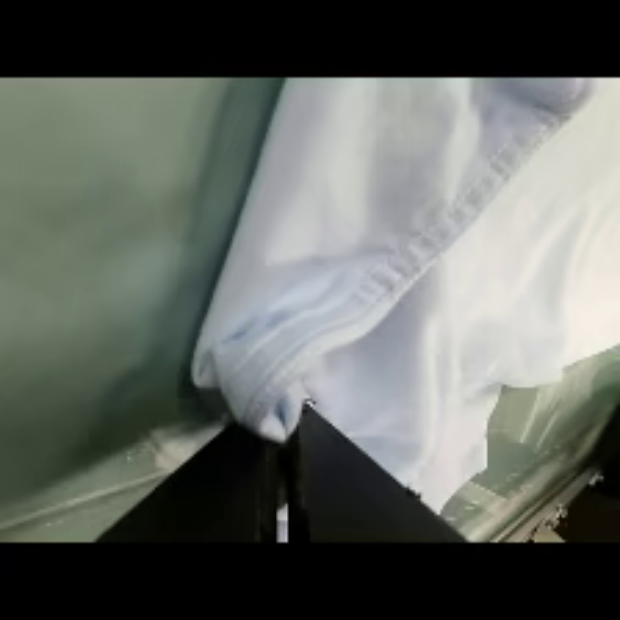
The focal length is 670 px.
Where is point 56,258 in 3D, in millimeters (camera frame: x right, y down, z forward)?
(-36, -10, 102)

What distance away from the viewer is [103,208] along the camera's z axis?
10.3cm

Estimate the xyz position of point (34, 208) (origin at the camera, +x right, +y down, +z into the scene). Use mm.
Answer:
(-37, -16, 96)

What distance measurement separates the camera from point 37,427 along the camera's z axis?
11.5 cm

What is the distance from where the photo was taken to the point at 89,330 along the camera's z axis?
0.369 ft

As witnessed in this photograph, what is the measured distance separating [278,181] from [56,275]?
0.04 metres

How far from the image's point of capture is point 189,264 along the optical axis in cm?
11.9

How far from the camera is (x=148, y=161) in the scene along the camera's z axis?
0.341 feet

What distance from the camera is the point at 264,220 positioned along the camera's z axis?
0.398 feet

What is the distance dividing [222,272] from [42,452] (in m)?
0.05

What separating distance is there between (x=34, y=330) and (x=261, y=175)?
0.156 feet

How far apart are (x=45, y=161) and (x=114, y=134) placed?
0.01 m

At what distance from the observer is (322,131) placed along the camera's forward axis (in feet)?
0.39

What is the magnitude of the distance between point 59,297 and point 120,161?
2.4cm

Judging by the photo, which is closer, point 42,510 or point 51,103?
point 51,103

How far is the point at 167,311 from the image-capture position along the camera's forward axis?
121 millimetres

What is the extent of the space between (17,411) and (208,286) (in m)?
0.04

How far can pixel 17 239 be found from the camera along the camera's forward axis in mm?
96

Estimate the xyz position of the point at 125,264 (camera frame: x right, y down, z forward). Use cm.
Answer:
(-2.7, -0.9, 11.1)
